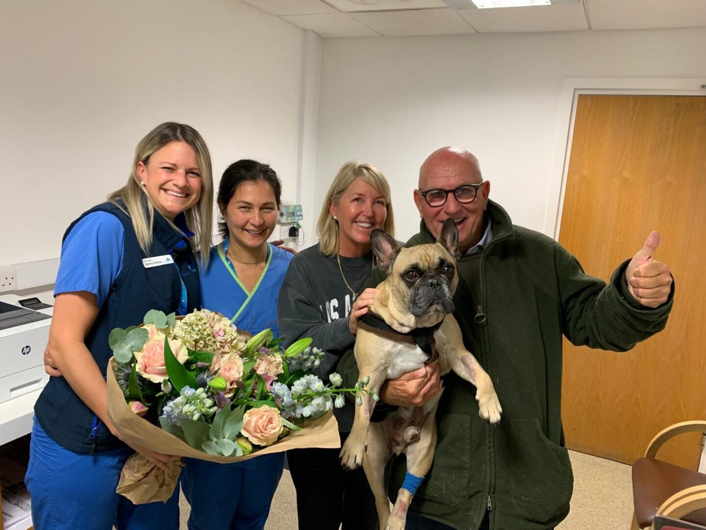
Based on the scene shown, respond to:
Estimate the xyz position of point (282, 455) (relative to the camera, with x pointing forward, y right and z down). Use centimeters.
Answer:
(195, -27, 73)

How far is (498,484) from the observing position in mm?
1361

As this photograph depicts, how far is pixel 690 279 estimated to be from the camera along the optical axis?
3.29 metres

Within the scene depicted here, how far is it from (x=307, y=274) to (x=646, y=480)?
170 centimetres

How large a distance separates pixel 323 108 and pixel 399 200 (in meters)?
1.00

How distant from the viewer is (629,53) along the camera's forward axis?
3.19 metres

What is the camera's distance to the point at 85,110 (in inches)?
97.9

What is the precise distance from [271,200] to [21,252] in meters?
1.27

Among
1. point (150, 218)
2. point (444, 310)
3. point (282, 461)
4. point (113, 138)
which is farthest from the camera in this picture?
point (113, 138)

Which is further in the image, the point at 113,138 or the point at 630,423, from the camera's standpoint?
the point at 630,423

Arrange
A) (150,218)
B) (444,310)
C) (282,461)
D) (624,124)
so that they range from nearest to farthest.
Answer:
(444,310), (150,218), (282,461), (624,124)

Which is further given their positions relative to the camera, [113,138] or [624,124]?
[624,124]

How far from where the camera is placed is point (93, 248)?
141 centimetres

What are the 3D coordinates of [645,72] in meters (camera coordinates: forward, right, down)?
(3.17, 1.82, -1.19)

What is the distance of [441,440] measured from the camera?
145 centimetres

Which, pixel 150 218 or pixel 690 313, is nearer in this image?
pixel 150 218

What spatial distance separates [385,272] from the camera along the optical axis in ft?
5.03

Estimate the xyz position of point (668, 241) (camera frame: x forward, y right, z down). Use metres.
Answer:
(3.31, 2.05, -0.15)

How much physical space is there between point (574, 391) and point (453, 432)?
2632 millimetres

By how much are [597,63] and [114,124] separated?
294cm

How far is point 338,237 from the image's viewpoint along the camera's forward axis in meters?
1.88

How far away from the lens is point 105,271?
1431 mm

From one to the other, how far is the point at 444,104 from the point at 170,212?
264cm
